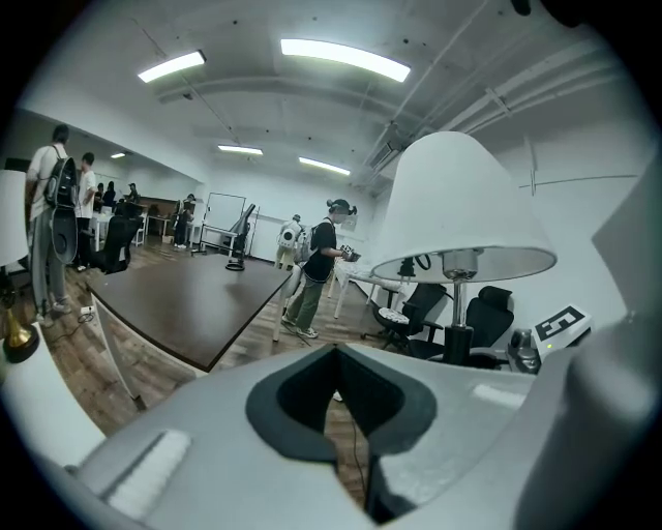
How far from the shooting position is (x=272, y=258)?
472.3 centimetres

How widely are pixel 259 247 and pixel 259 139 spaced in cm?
307.8

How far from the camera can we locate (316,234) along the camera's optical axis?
1.487 metres

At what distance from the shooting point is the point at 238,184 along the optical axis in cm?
409.8

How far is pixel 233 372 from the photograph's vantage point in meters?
0.062

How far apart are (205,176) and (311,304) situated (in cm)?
545.1

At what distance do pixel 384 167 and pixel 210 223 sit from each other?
4305mm

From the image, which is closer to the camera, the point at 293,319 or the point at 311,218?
the point at 293,319

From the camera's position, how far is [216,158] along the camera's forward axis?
3797 mm

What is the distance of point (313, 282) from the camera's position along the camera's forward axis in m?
1.584

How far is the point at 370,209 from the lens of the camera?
4.726m

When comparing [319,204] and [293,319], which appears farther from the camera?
[319,204]

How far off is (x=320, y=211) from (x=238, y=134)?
123.99 inches

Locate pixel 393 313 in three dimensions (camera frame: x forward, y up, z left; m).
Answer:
(1.872, -0.602, -0.778)

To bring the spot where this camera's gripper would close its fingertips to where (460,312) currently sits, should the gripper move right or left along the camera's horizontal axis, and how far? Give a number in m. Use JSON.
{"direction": "right", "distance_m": 0.134}

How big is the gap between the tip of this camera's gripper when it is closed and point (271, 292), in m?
0.822

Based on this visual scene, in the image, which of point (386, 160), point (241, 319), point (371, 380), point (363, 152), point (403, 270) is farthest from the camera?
point (363, 152)

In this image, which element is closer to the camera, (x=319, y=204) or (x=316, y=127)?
(x=316, y=127)

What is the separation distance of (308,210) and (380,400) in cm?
491.6

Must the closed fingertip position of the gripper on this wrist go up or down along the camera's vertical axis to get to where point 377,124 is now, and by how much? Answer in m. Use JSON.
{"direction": "up", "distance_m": 2.644}

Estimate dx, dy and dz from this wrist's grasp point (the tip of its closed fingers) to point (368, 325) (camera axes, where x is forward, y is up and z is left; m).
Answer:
(2.300, -0.916, -0.580)

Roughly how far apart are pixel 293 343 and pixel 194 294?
4.054 feet

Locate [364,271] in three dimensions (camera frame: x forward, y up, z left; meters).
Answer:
(2.409, -0.089, -0.502)

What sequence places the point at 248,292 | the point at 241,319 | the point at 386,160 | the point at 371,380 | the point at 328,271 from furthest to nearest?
the point at 386,160
the point at 328,271
the point at 248,292
the point at 241,319
the point at 371,380

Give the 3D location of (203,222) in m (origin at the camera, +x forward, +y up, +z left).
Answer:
(3.344, 1.163, 3.407)

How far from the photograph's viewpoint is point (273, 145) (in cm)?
333.0

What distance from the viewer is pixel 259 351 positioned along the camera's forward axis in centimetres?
126.5
